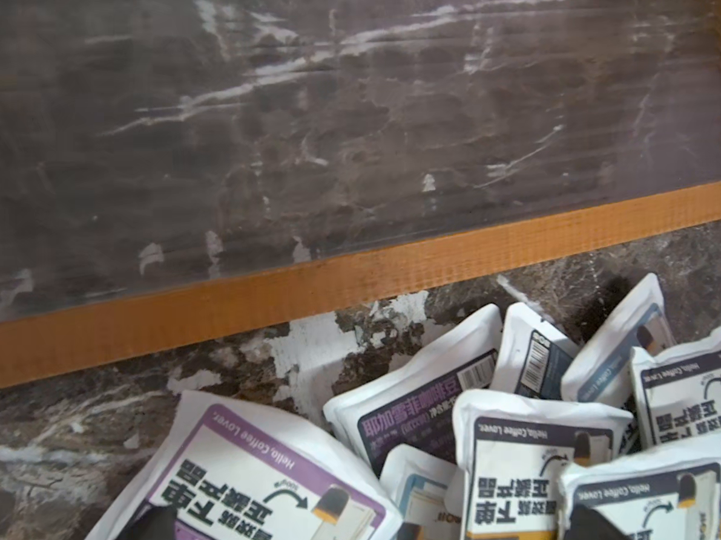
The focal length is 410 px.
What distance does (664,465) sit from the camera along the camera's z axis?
16.5 centimetres

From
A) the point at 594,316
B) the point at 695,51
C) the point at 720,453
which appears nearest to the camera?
the point at 720,453

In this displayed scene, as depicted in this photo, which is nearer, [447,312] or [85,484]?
[85,484]

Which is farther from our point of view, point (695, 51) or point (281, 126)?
point (695, 51)

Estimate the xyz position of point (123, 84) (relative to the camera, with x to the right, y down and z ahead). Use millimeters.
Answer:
(-94, -68, 170)

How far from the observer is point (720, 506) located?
171 mm

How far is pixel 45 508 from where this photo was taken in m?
0.152

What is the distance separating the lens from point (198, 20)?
0.588ft

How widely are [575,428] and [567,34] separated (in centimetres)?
19.4

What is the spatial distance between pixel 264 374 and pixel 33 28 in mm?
152

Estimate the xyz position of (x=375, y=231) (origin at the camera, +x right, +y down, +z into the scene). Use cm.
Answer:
(0.7, -1.6, 19.3)

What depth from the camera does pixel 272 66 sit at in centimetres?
18.6

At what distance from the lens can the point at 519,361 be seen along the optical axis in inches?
7.58

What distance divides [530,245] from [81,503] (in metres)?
0.213

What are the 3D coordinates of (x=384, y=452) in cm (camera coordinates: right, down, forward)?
(1.1, 7.7, 17.8)

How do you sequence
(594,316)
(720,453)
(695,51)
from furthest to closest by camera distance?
1. (695,51)
2. (594,316)
3. (720,453)

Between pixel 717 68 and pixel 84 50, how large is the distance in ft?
1.120

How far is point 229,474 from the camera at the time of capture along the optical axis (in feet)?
0.466

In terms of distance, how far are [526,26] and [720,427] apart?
21.4cm

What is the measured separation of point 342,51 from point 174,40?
0.071 metres

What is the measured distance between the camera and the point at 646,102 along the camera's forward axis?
239 millimetres

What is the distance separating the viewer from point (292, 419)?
151mm
